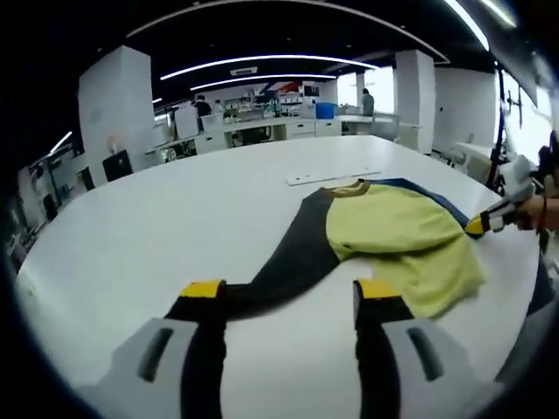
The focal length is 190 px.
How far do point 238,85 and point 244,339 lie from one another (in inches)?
279.78

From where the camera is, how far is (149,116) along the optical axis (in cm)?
211.0

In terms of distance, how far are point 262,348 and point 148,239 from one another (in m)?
0.323

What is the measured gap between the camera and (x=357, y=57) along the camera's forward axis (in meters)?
4.015

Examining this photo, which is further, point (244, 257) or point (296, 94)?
point (296, 94)

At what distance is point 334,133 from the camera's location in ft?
7.834

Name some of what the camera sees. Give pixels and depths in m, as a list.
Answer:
- pale strip (334,177): 0.500 m
- white bench (175,219): 0.366 m
- garment (384,240): 0.235 m

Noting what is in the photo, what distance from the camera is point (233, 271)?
0.783 feet

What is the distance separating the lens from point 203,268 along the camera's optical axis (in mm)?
244

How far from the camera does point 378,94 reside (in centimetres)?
457.5

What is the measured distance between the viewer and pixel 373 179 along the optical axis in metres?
0.476

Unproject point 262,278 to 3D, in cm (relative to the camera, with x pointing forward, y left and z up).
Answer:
(21.1, 3.0, -9.0)

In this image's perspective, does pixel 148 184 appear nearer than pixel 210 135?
Yes

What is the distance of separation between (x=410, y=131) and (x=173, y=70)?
19.396ft

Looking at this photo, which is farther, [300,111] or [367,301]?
[300,111]

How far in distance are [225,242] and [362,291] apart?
255mm

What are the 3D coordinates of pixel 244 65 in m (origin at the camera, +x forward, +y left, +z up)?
(4.580, 1.357, 4.486)

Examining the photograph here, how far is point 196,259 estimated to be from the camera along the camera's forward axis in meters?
0.260
